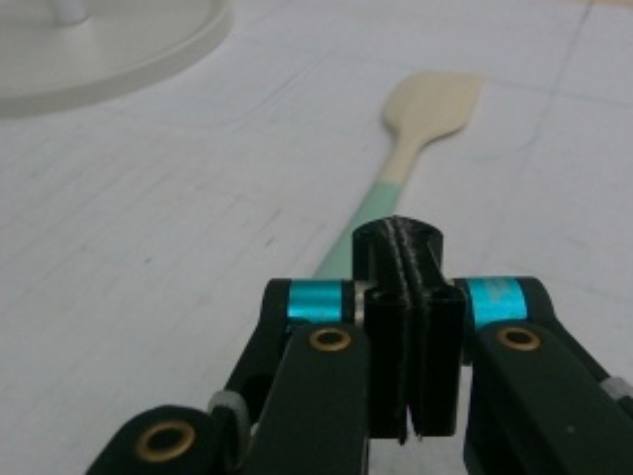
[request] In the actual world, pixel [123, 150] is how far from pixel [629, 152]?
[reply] 22.6 centimeters
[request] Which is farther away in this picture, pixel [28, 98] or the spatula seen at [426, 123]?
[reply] Pixel [28, 98]
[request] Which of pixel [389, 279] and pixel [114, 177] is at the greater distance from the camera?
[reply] Pixel [114, 177]
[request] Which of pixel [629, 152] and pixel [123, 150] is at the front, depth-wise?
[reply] Pixel [629, 152]
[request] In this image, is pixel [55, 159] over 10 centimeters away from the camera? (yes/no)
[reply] Yes
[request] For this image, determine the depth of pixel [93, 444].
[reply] 13.4 centimeters
